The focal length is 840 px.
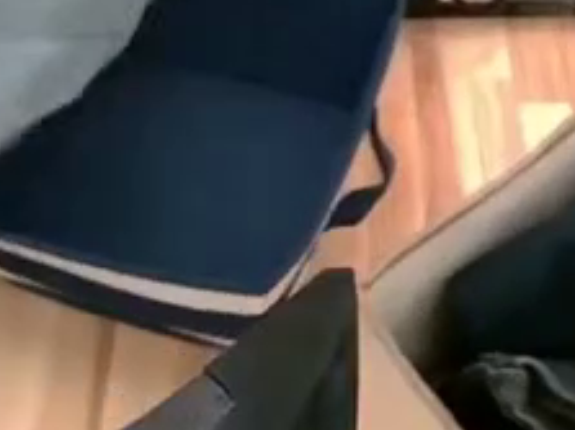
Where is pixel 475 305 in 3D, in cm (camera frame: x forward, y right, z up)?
(41.8, 9.6, -4.6)

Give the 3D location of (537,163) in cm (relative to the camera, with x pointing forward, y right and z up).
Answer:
(41.7, 12.9, 2.6)

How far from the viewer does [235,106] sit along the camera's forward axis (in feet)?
2.270

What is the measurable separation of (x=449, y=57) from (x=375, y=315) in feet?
1.280

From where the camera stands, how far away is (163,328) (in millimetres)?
594

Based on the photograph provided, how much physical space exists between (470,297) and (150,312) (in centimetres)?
22.2

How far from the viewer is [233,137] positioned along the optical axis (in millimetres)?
676

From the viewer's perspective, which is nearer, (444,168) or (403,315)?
(403,315)

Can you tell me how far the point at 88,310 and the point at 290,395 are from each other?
1.870 ft

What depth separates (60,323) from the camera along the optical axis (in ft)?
2.071

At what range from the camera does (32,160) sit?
665mm

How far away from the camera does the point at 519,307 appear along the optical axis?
1.342 ft

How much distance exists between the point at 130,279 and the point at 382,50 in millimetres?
235

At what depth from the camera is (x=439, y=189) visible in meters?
0.641

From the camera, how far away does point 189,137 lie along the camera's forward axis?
2.232 ft

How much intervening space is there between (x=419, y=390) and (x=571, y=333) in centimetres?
9.9

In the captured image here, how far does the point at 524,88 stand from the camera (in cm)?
68.8

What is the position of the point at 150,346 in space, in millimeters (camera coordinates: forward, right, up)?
(614, -95, -93)

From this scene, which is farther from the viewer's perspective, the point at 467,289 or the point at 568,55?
the point at 568,55

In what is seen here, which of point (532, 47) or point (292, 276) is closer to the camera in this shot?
point (292, 276)

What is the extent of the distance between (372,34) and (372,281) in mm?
279
